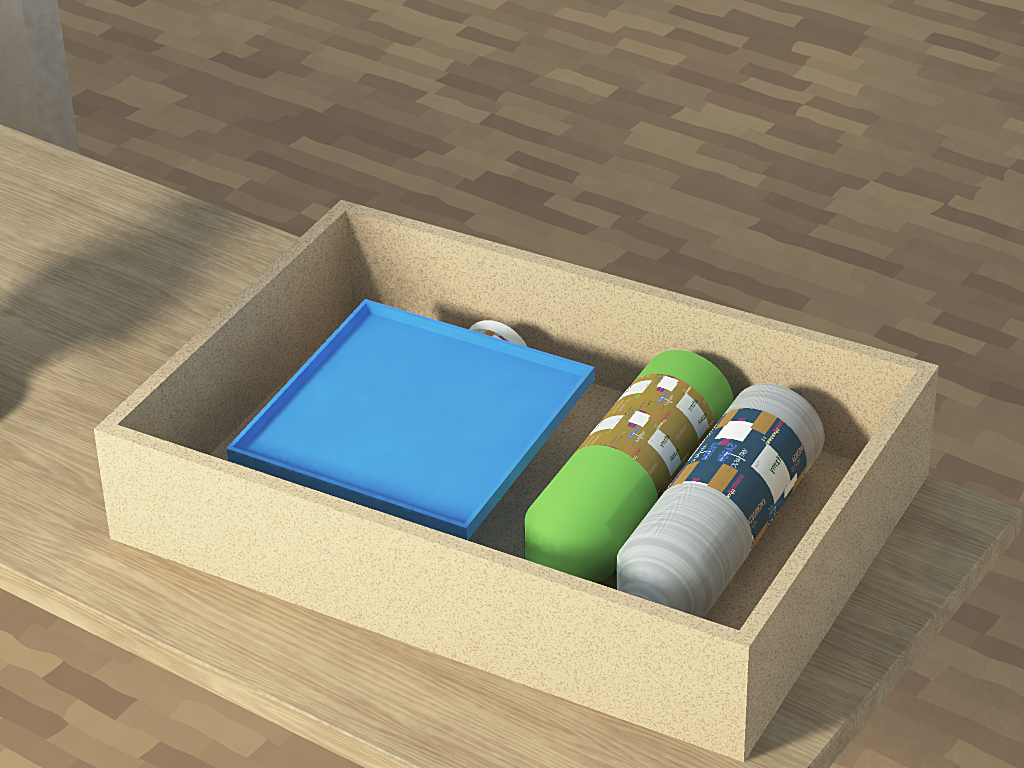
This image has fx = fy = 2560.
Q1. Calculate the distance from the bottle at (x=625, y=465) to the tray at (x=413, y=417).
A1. 0.7 ft

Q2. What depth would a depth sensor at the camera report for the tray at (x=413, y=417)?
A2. 7.3 ft

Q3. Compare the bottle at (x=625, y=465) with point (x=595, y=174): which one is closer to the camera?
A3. the bottle at (x=625, y=465)

